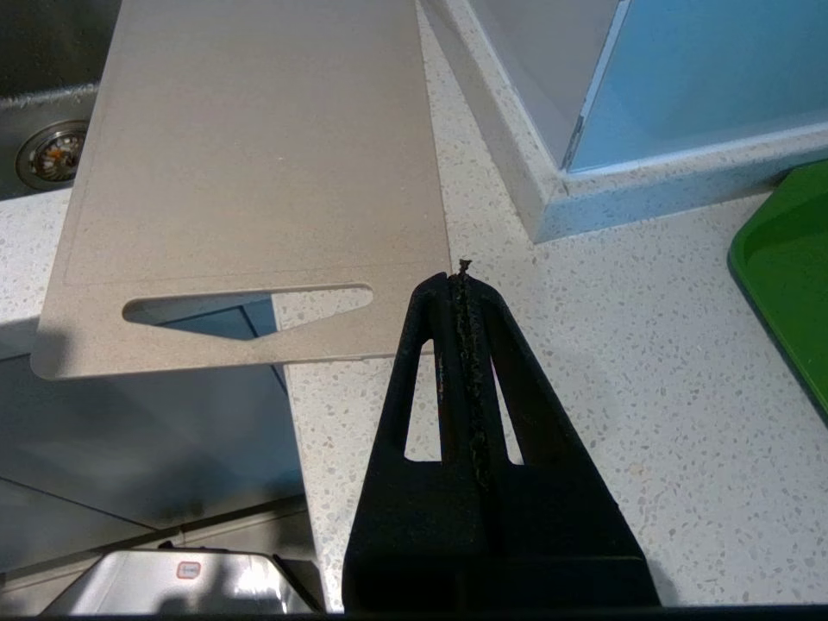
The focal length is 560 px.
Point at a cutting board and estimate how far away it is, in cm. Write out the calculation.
Location: (254, 147)
Edge pixels: (73, 189), (439, 189)
Span in pixels = 439 − 73 = 366 px
True span ≈ 25.3 cm
Distance from the camera = focal length × true span ÷ span in pixels = 560 × 25.3 ÷ 366 = 38.7 cm
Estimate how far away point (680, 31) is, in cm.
25.8
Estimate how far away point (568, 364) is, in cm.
31.8
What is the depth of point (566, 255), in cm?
35.5
